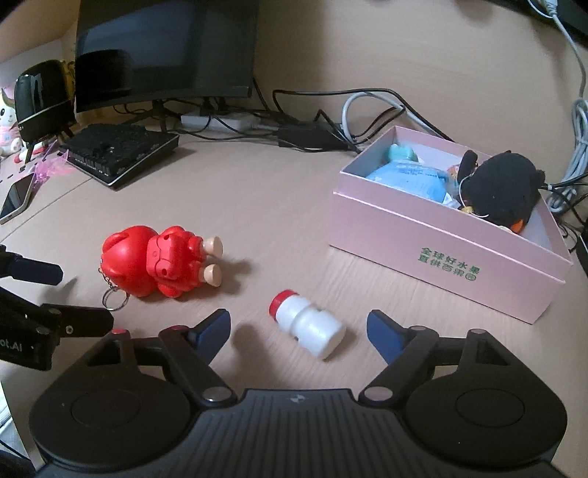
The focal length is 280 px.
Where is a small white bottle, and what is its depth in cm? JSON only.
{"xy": [309, 327], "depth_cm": 14.1}
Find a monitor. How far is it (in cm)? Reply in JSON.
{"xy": [165, 48], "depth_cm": 33.6}
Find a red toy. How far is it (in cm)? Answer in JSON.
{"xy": [154, 261], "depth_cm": 15.2}
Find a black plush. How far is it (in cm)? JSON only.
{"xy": [500, 191], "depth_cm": 20.3}
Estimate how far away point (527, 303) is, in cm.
15.1
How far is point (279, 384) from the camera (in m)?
0.14
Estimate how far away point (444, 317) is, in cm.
17.0
